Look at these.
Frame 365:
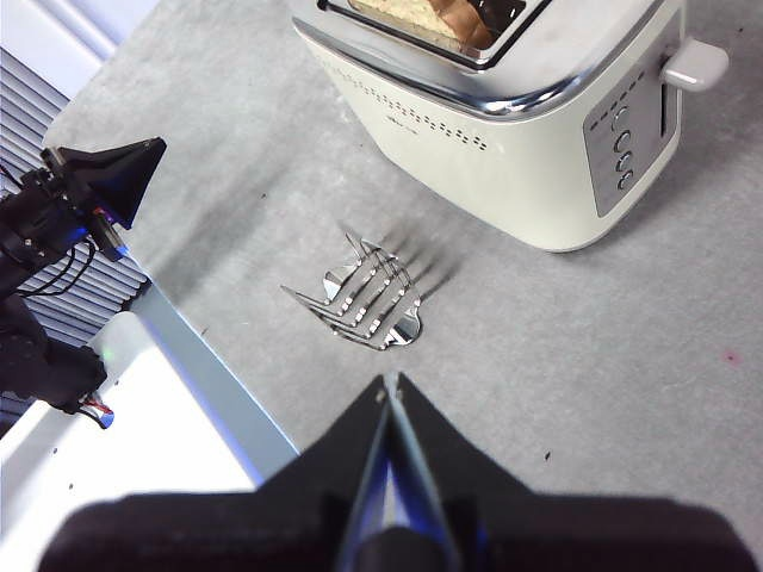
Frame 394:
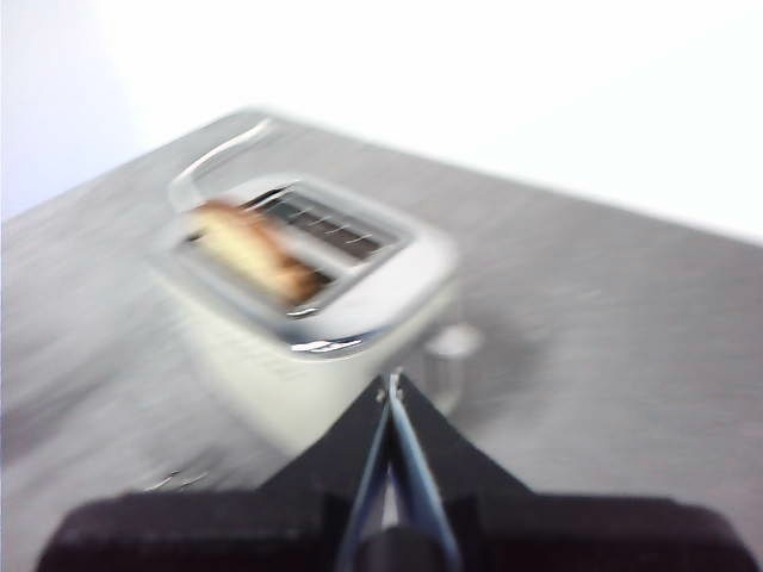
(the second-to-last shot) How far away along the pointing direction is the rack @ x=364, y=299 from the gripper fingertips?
33.5 centimetres
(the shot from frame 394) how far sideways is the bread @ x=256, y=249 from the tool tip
9.8 centimetres to the left
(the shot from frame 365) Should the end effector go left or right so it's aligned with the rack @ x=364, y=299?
left
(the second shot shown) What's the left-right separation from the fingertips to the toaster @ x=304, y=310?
6.0 centimetres to the left
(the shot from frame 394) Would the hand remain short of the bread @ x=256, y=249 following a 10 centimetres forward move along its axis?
yes
